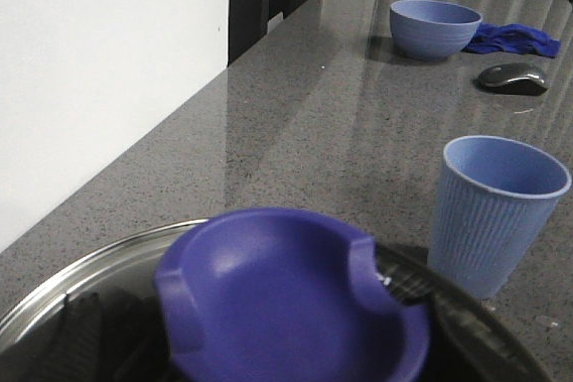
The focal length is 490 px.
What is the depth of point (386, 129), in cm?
60.7
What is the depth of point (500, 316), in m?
0.365
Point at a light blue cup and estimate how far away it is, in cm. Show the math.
Location: (497, 221)
Edge pixels: (440, 177), (532, 240)
Span in pixels = √((532 - 440)² + (240 - 177)²) = 112 px
Physical span ≈ 7.3 cm
Depth = focal length × physical span / span in pixels = 490 × 7.3 / 112 = 31.9 cm
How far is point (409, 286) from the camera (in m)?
0.167
